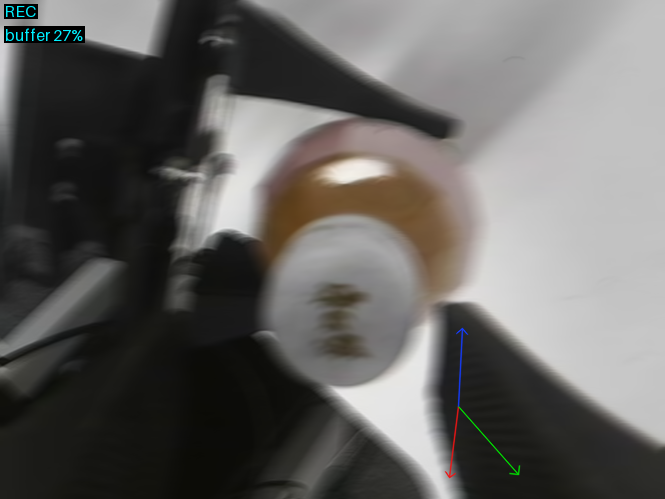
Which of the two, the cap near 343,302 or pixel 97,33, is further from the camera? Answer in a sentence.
When the cap near 343,302 and pixel 97,33 are compared by camera distance, the farther is pixel 97,33.
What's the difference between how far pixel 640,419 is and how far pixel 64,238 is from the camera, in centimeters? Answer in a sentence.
The additional distance from the camera to pixel 640,419, beyond pixel 64,238, is 15.7 cm.
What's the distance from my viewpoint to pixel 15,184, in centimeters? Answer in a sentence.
Pixel 15,184 sits 11.7 cm from the camera.
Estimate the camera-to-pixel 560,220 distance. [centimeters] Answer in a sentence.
Looking through the camera, pixel 560,220 is about 31.0 cm away.
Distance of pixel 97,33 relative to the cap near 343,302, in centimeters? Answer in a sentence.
The actual distance between the cap near 343,302 and pixel 97,33 is close to 29.3 cm.
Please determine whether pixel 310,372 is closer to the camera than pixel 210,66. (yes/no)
Yes.
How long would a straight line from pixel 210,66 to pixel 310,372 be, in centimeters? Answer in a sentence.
The Euclidean distance from pixel 210,66 to pixel 310,372 measures 9.8 cm.
